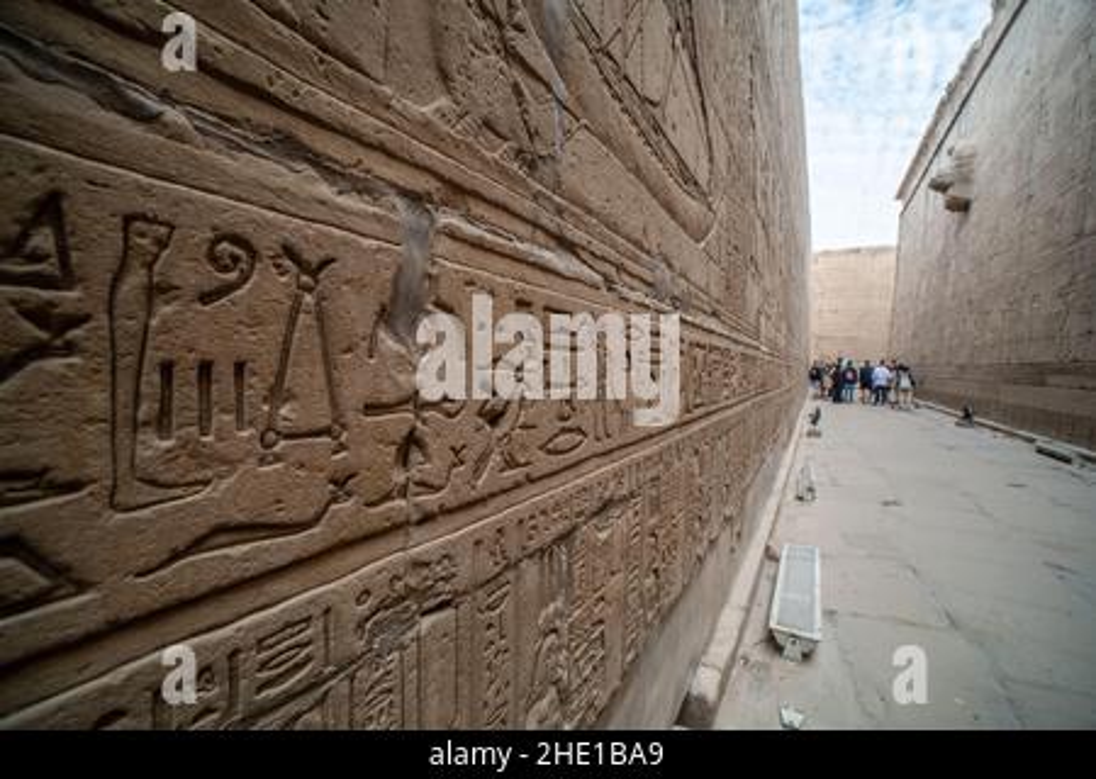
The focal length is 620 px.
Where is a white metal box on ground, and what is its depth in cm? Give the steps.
Position in the image: (797, 602)
Edge pixels: (795, 658), (800, 546)
Size in pixels = sqrt((800 - 795)^2 + (658 - 546)^2) = 112 px
Actual size ≈ 86.2 cm
Distance from the camera = focal length * actual size / size in pixels = 620 * 86.2 / 112 = 477.2 cm
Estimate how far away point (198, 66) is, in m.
2.47
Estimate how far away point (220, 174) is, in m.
2.48
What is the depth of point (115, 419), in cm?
243.2
